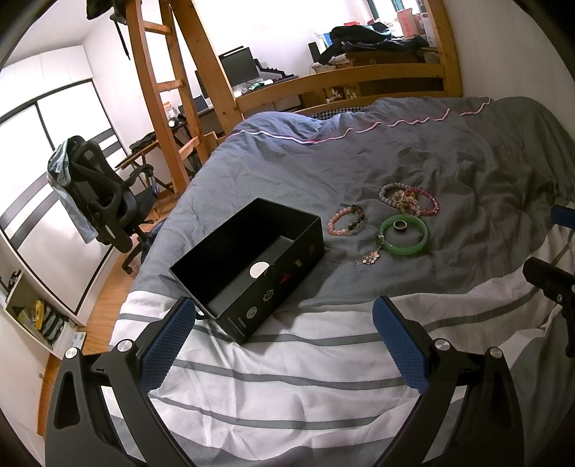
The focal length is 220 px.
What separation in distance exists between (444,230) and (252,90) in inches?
66.18

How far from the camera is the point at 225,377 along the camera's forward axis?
197mm

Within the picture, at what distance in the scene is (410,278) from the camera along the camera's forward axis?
0.228 meters

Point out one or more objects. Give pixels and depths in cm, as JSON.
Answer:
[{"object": "wooden loft-bed ladder", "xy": [158, 86], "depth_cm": 50.3}]

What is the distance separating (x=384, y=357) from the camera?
0.591 ft

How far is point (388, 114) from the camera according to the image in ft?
1.804

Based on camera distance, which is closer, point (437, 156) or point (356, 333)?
point (356, 333)

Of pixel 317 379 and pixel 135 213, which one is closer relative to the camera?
pixel 317 379

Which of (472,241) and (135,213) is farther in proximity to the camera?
(135,213)

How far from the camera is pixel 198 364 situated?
20.6cm

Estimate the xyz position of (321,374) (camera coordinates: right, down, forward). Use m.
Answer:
(0.034, 0.130, 0.184)

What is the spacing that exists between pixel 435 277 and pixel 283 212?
22.4 cm

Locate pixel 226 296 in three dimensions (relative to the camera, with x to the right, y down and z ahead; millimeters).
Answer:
(-82, 80, 293)

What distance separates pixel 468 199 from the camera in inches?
10.77

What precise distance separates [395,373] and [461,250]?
7.23 inches

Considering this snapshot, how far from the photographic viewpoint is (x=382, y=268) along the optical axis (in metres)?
0.258

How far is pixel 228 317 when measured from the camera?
0.203 metres

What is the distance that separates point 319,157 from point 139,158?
2217 millimetres
